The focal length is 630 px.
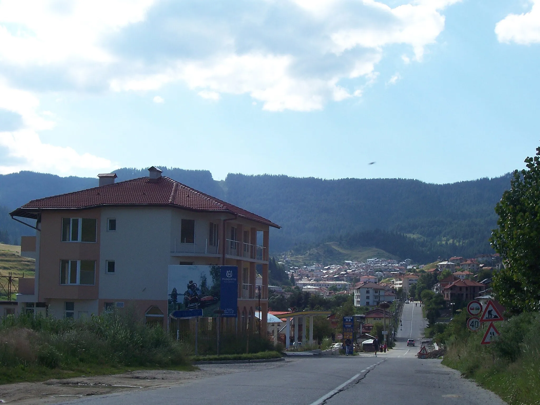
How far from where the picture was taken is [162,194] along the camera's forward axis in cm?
3928

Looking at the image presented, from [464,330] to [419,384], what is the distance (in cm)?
1690

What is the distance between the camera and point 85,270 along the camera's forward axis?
125 ft

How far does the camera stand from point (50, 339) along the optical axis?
1767 cm

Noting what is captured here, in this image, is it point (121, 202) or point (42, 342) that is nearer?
point (42, 342)

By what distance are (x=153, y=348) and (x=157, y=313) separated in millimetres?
16118

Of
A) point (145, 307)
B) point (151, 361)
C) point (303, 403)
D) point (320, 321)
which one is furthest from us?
point (320, 321)

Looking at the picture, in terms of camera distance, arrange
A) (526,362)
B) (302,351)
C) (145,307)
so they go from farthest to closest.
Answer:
(302,351) > (145,307) > (526,362)

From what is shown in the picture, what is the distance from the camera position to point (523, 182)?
22938 mm

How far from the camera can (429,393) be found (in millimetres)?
14781

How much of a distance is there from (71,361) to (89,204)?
22.0 meters

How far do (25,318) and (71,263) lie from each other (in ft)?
62.8

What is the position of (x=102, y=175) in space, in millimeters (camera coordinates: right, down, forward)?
(-12256, -1993, 45812)

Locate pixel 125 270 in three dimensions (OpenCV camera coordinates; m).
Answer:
(-8.73, 4.09, 37.78)

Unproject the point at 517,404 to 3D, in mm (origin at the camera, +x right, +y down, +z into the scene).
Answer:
(4857, 3967, 12312)

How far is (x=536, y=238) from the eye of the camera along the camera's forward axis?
1642cm

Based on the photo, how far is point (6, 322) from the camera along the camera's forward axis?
18.5 meters

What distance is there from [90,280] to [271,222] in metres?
15.2

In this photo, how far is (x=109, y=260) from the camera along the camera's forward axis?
1496 inches

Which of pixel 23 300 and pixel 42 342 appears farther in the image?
pixel 23 300

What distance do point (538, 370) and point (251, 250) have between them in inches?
1335

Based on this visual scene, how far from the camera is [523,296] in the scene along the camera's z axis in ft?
69.4

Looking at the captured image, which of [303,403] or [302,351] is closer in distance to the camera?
[303,403]
